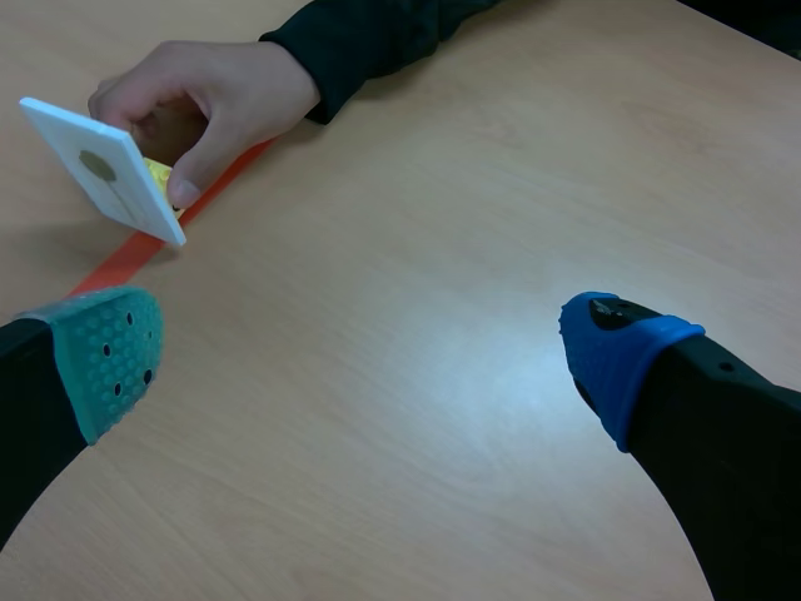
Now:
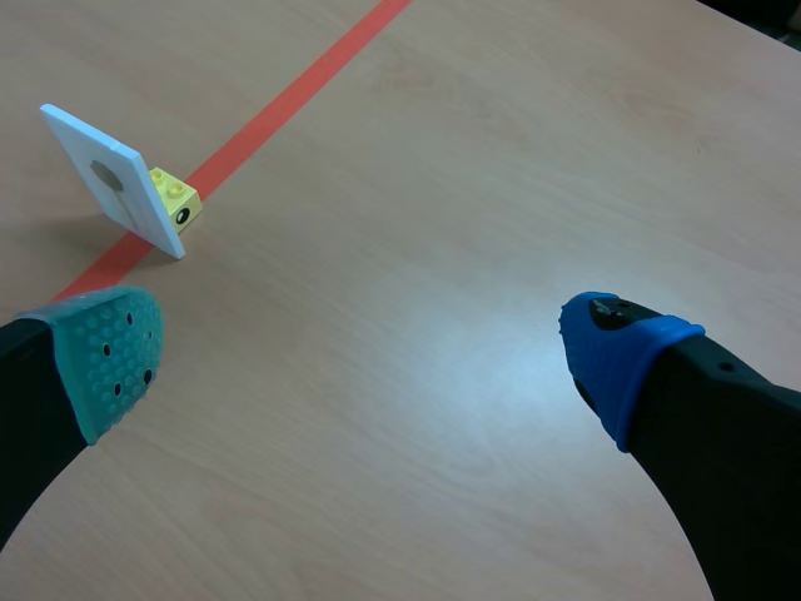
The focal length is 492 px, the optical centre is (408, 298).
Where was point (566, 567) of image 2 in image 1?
[565, 572]
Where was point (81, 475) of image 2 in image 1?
[83, 482]
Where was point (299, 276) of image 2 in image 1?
[300, 282]
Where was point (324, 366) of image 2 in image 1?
[325, 372]
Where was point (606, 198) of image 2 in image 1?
[603, 205]
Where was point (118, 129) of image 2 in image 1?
hidden
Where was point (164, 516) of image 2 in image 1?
[166, 523]
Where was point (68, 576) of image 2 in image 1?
[69, 584]
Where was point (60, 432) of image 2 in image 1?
on the gripper
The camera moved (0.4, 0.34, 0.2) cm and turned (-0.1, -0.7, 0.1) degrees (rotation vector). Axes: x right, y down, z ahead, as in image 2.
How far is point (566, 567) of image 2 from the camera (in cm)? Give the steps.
Match in image 1: (565, 572)
Lens distortion: small
With the camera's turn undone = (565, 572) rotated by (0.1, 0.7, -0.1) degrees = (572, 572)
Disparity in x = 572 - 566 = 6 px, too small to triangulate
Depth by eye ≈ 26.2 cm
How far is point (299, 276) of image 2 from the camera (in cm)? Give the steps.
Match in image 1: (300, 282)
Lens distortion: small
With the camera's turn undone = (300, 282) rotated by (0.1, 0.7, -0.1) degrees = (306, 281)
Disparity in x = 306 - 299 = 7 px, too small to triangulate
Depth by eye ≈ 31.0 cm
